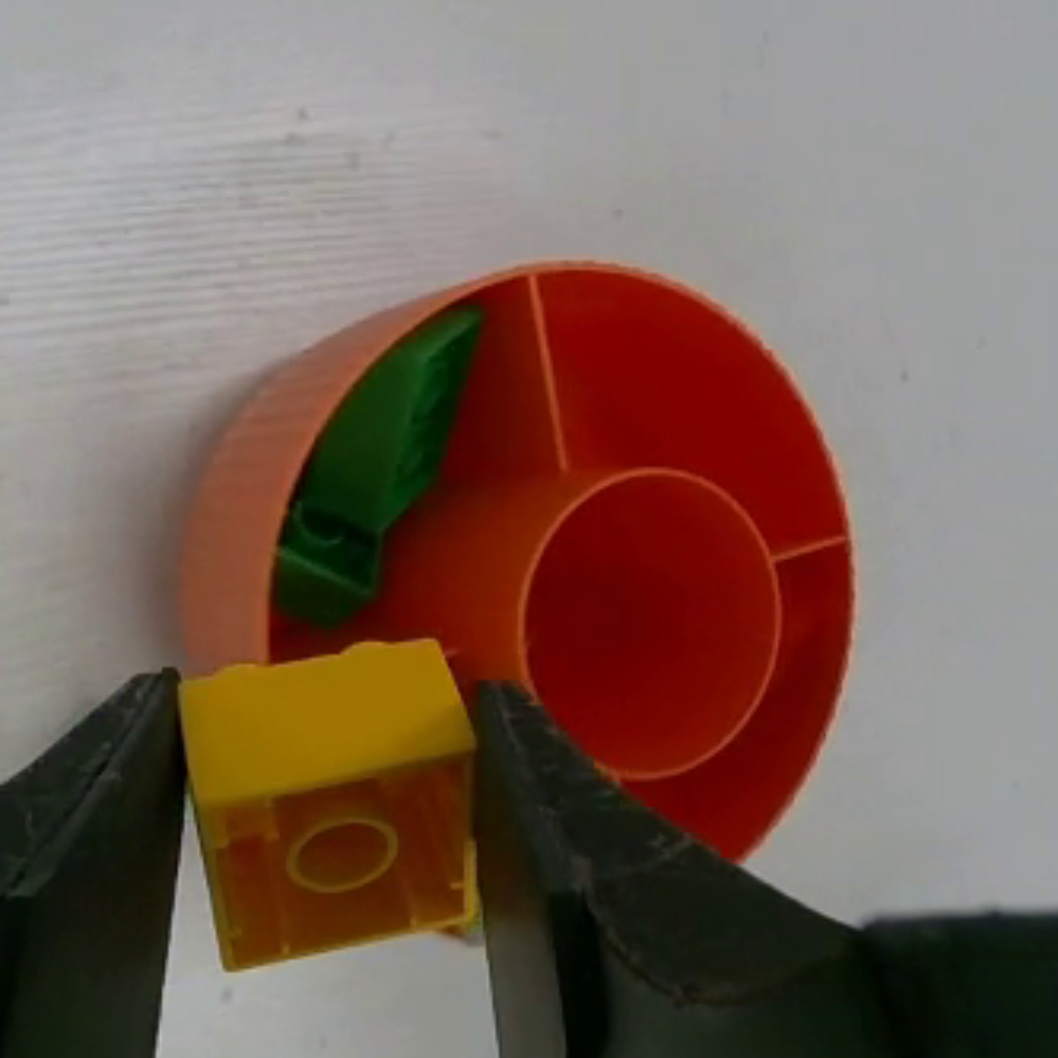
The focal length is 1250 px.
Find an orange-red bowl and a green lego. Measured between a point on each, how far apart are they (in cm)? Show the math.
Orange-red bowl: at (243, 529), depth ≈ 25.5 cm
Green lego: at (382, 452), depth ≈ 26.7 cm
Gap in the image plane ≈ 3.3 cm
Depth gap = 26.7 - 25.5 = 1.2 cm
Total distance = √(gap in the image plane² + depth gap²) = √(3.3² + 1.2²) = 3.5 cm
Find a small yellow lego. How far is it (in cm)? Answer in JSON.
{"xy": [328, 808], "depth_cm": 13.8}
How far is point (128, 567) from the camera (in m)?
0.322
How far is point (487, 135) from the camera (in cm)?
35.4
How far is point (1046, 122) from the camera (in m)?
0.440
